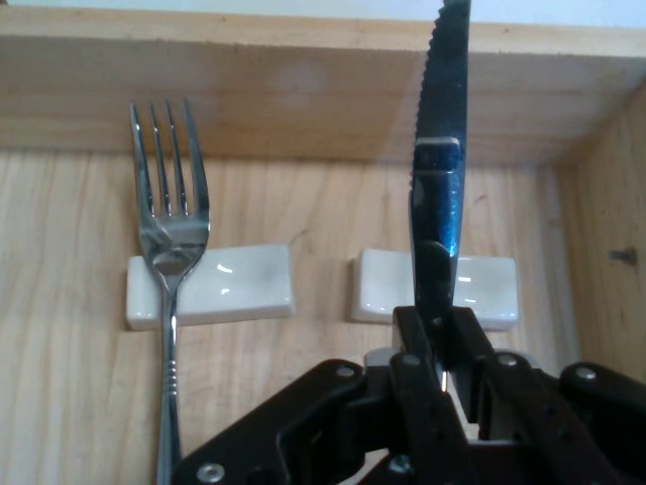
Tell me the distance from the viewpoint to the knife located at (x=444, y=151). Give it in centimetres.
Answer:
16.2
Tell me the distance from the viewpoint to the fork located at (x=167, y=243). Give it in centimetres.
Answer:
27.3
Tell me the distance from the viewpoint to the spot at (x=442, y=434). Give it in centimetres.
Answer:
10.5
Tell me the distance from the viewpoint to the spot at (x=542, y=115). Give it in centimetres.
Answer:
27.9
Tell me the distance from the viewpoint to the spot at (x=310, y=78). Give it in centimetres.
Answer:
25.7
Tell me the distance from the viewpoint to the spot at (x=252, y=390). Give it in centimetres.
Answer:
27.1
